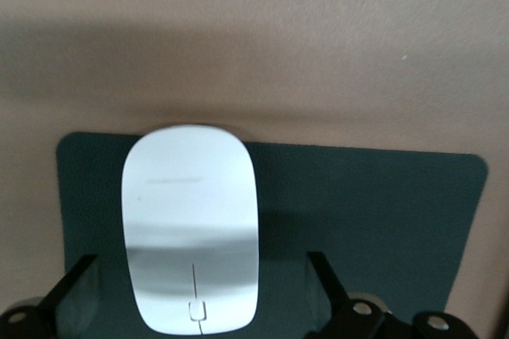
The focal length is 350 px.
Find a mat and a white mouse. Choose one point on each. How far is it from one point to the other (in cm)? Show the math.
Mat: pixel (367, 205), depth ≈ 17.3 cm
White mouse: pixel (191, 222), depth ≈ 15.4 cm
Difference across the image ≈ 8.6 cm
Depth difference = 17.3 - 15.4 = 1.9 cm
Distance = √(difference across the image² + depth difference²) = √(8.6² + 1.9²) = 8.8 cm
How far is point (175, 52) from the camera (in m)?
0.147
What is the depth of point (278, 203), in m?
0.171
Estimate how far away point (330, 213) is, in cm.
17.3
